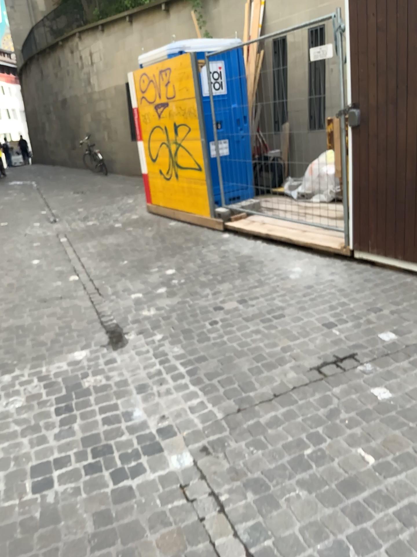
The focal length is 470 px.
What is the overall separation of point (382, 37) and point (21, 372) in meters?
3.48

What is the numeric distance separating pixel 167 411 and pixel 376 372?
1163 millimetres

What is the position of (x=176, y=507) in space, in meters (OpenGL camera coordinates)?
(-0.13, -0.95, -1.89)

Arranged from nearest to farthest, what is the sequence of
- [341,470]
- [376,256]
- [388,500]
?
1. [388,500]
2. [341,470]
3. [376,256]

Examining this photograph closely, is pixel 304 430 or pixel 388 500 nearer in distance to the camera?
pixel 388 500

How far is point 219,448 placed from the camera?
2184 mm

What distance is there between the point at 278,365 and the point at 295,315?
2.20 ft

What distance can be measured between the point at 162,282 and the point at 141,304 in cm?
47

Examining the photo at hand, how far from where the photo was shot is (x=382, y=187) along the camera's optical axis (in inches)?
149

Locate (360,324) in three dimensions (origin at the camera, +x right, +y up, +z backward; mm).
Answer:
(1023, -346, -3123)

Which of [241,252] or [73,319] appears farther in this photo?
[241,252]

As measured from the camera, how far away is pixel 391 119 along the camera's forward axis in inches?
140

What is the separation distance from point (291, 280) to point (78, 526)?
2.67 m

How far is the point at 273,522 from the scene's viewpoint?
5.81 feet

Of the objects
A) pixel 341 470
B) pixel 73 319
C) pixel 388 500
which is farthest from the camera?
pixel 73 319

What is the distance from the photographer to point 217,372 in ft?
9.21

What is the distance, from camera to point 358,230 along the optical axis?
416cm

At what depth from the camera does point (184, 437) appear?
2.28 meters

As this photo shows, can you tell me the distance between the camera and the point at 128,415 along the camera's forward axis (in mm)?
2486

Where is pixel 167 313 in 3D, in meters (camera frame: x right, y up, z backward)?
(-0.32, -0.32, -3.70)

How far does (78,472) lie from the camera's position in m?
2.11

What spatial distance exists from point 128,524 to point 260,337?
158 cm
